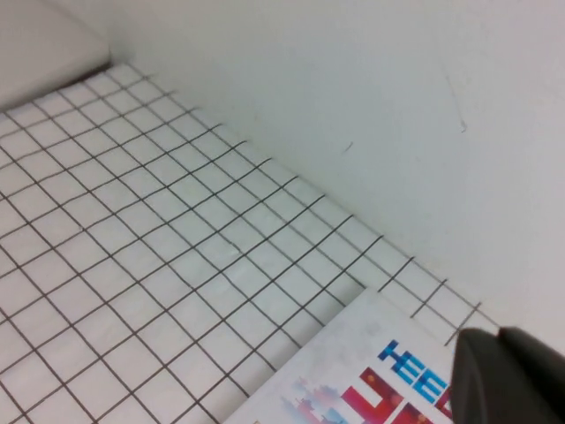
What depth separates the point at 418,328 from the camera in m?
0.612

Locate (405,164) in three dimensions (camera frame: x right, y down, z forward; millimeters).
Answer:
(150, -72, 625)

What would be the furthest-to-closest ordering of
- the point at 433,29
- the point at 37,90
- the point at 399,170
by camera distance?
the point at 37,90 > the point at 399,170 > the point at 433,29

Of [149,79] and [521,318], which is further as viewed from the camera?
[149,79]

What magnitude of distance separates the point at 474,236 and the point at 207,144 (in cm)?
38.1

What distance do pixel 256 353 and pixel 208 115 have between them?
1.288 ft

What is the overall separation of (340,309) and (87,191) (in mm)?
344

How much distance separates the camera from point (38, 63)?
0.816 metres

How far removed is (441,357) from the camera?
1.938 ft

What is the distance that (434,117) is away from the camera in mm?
567

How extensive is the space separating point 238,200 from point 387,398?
12.23 inches

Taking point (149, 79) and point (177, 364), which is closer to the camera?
point (177, 364)

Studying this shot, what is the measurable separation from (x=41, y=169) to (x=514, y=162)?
21.81 inches

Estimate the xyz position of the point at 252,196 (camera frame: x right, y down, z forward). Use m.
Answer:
(-0.034, -0.040, 0.713)

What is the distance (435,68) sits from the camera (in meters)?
0.536

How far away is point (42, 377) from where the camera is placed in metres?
0.504

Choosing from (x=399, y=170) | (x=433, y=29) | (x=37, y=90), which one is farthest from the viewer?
(x=37, y=90)

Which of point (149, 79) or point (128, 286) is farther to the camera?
point (149, 79)

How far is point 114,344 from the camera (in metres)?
0.539

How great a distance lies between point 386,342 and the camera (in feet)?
1.933

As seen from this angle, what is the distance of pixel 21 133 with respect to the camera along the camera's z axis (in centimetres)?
70.9

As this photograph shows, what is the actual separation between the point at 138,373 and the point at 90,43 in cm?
58.6

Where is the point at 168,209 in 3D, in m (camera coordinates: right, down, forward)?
(-0.139, -0.021, 0.670)
